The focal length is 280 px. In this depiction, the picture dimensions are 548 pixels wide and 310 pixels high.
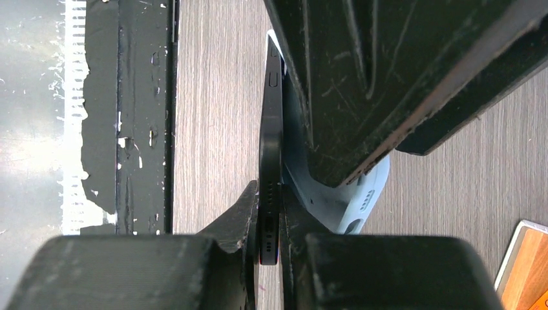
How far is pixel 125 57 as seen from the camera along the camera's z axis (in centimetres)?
34.3

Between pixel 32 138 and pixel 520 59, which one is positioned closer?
pixel 520 59

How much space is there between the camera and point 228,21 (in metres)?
0.343

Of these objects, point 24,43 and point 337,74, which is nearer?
point 337,74

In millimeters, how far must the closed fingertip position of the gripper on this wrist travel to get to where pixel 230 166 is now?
202

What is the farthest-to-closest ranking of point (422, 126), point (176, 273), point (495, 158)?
point (495, 158), point (422, 126), point (176, 273)

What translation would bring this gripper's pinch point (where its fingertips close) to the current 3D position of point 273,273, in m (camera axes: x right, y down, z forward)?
(0.001, 0.129, 0.196)

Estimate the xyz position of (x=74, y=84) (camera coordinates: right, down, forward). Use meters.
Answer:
(-0.249, -0.089, 0.343)

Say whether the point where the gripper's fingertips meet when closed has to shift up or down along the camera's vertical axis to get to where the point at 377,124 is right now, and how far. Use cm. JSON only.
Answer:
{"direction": "up", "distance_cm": 2.4}

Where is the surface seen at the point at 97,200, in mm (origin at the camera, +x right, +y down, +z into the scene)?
(-221, 55, 343)

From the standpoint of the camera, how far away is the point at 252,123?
0.344 meters

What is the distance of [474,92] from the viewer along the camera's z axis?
89 mm

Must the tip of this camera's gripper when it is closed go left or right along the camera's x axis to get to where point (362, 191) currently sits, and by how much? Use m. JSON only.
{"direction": "right", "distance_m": 0.034}

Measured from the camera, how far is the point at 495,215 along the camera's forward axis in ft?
1.119

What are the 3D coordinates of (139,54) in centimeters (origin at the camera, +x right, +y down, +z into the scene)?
(-16.8, -12.5, 34.3)

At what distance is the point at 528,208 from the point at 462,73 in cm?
41.0

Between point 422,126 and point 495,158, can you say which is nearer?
point 422,126

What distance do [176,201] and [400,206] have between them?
27.7cm

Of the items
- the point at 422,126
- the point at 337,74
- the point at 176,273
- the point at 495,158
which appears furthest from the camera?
the point at 495,158

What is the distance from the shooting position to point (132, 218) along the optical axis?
0.345 meters

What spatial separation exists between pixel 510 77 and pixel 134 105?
36.1 cm

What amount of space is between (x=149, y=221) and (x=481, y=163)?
0.417m

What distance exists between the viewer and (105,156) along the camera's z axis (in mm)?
343

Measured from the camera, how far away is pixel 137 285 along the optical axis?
0.031m

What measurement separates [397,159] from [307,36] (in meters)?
0.304

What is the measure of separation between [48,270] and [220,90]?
1.079 feet

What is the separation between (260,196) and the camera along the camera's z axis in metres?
0.094
